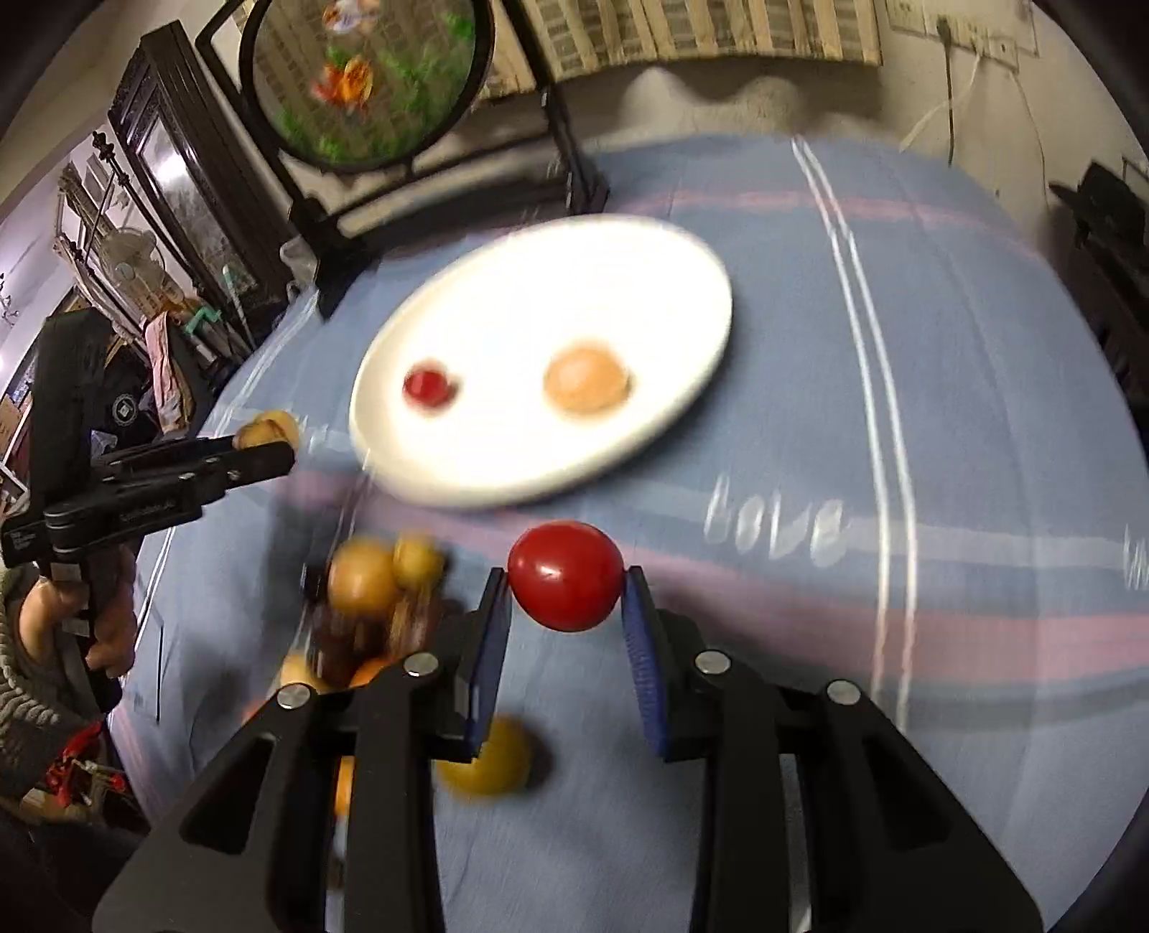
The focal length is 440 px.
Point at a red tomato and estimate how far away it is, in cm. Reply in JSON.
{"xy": [564, 568], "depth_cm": 11.1}
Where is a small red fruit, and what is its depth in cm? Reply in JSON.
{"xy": [429, 387], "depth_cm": 26.8}
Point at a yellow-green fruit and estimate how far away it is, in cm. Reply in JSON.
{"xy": [500, 769], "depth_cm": 13.5}
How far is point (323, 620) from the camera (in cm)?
18.8
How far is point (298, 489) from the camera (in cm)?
30.1
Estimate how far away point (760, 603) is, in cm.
16.1
